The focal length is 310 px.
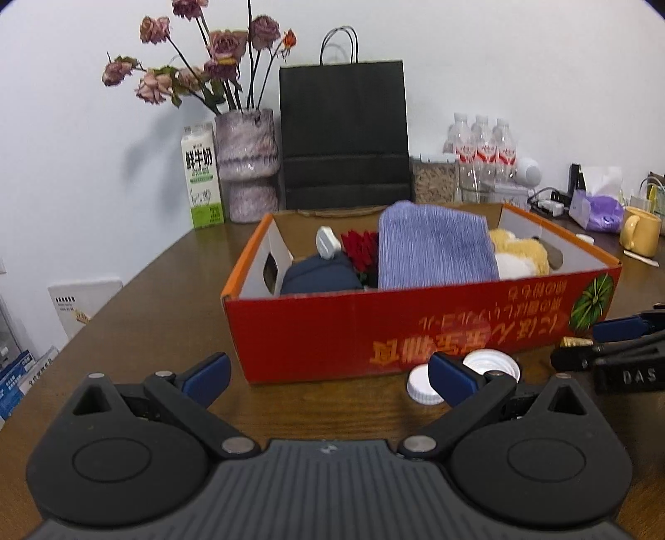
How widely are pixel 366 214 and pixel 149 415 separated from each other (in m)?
0.340

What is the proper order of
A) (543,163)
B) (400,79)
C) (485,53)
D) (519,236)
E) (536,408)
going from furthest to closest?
(543,163) > (485,53) > (400,79) > (519,236) > (536,408)

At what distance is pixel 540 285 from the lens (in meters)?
0.176

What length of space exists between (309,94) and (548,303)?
0.550 metres

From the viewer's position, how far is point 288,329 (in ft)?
0.590

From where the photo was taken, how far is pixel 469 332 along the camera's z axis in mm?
189

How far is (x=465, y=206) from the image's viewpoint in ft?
1.231

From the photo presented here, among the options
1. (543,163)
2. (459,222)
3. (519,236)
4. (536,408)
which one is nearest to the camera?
(536,408)

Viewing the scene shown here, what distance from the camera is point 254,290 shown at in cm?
22.4

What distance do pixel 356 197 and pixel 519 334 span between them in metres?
0.464

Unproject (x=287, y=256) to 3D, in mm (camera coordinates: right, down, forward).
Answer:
(-52, -27, 378)

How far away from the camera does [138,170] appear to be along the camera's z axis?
674mm

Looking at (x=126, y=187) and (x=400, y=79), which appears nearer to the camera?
(x=400, y=79)

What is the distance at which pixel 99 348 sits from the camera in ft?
0.803

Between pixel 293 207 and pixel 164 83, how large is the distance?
0.363m

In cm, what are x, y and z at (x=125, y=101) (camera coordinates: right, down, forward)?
(-54.2, -46.8, 59.0)

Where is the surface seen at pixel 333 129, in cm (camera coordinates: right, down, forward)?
(0.6, -29.0, 55.7)

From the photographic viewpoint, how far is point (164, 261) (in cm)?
46.2

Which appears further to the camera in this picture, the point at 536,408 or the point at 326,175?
the point at 326,175

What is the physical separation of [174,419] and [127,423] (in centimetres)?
1.4

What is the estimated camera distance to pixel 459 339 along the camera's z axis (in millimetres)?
191

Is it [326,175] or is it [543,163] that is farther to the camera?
[543,163]

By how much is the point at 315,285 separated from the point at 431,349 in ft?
0.331
